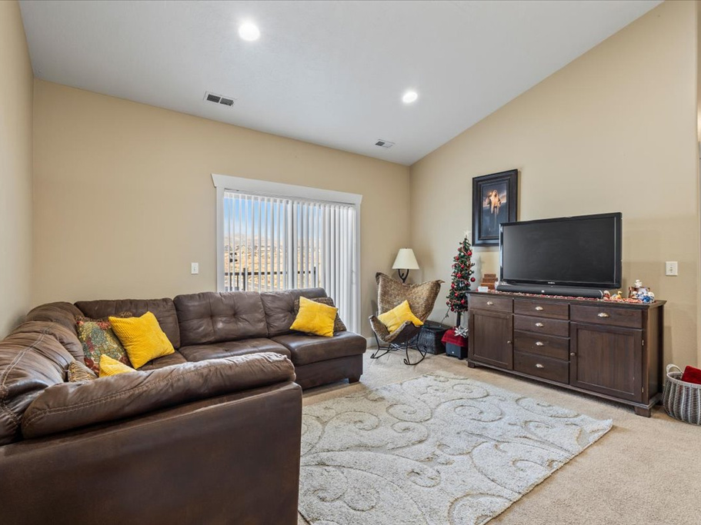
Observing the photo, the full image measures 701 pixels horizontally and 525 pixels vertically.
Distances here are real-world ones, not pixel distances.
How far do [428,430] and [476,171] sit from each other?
11.3ft

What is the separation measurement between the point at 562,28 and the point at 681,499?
3.67 meters

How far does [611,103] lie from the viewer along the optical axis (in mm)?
3539

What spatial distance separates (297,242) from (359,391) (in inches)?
79.8

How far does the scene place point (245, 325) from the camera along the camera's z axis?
3.52 meters

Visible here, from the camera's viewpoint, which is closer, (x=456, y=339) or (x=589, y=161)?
(x=589, y=161)

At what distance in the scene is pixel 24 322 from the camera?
228 centimetres

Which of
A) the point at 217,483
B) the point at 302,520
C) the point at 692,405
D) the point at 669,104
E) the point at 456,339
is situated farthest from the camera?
the point at 456,339

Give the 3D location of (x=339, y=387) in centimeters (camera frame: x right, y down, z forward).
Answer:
(-11, 122, 343)

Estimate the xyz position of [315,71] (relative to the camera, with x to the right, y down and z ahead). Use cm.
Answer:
(-33, -179, 329)

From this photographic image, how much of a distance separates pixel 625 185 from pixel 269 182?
12.2 feet

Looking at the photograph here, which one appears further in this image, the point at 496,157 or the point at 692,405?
the point at 496,157

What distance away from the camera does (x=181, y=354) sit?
3003 millimetres

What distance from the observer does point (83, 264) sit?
125 inches

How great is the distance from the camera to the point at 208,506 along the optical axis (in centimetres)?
114

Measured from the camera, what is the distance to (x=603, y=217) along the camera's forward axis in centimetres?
322

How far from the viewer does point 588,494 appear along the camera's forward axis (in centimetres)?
187

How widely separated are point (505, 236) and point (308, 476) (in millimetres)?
3182

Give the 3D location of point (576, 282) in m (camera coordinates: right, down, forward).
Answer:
(2.14, 0.19, 3.37)

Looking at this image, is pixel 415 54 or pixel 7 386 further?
pixel 415 54

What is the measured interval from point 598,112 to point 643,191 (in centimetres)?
93

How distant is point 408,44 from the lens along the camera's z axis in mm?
3140

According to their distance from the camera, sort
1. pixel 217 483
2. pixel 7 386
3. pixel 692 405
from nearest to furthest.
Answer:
pixel 7 386 < pixel 217 483 < pixel 692 405
